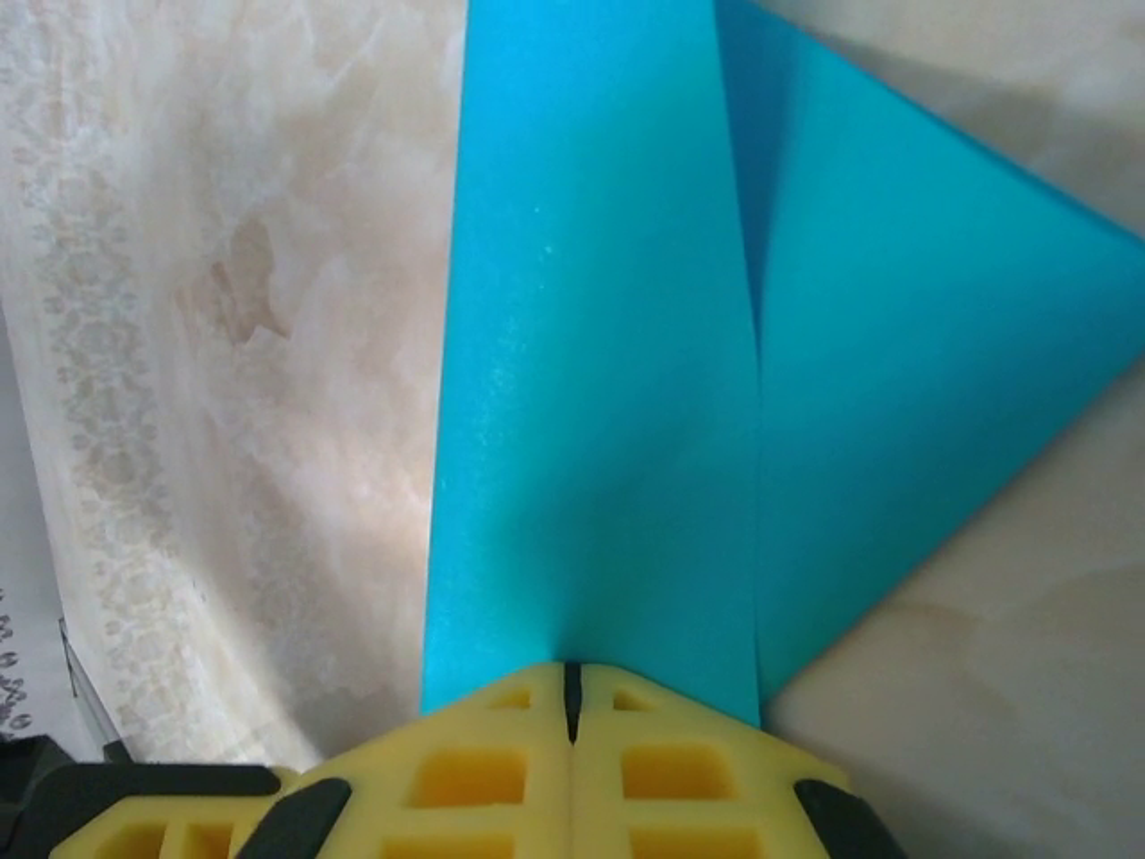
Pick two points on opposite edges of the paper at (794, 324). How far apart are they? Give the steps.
Physical span ≈ 6.3 cm
Edge pixels: (770, 696), (814, 39)
Span in pixels = √((814 - 770)² + (696 - 39)²) = 658 px
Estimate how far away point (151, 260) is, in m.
0.217
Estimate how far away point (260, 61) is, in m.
0.137
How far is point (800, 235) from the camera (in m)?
0.063
